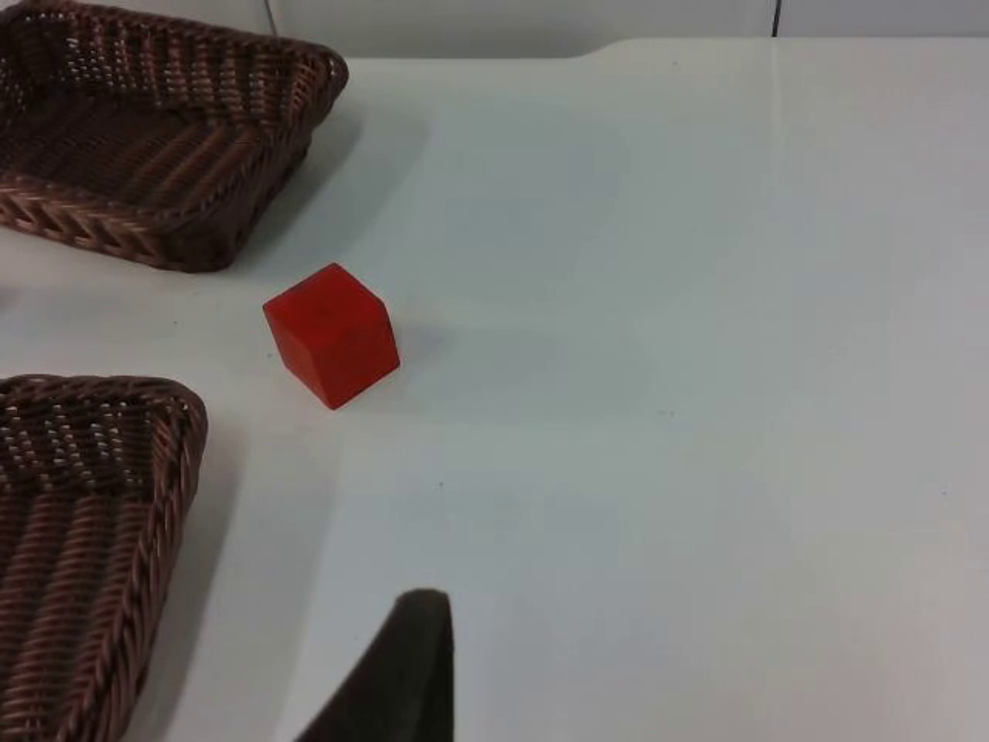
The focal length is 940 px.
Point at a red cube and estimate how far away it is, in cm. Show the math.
Pixel: (333, 334)
Edge pixels: (303, 281), (367, 389)
Size in the image = sqrt((367 - 303)**2 + (389 - 281)**2) = 126 px
Physical size ~ 6.7 cm
Distance from the camera = focal length * physical size / size in the image = 940 * 6.7 / 126 = 50.0 cm
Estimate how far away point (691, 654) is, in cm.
40.4
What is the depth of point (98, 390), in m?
0.448
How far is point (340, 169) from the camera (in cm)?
65.4
